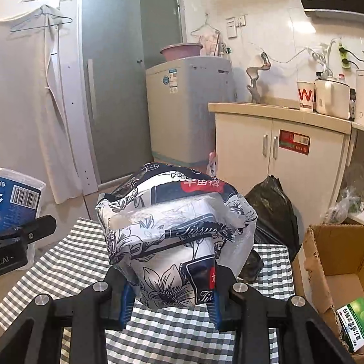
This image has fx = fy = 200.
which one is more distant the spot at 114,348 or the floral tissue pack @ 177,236 The spot at 114,348.
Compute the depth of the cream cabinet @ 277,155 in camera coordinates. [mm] About 825mm.
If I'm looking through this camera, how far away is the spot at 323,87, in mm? About 565mm.
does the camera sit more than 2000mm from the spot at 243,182 No.
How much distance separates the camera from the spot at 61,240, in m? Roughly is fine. About 0.45m.
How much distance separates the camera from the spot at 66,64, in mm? About 946mm.
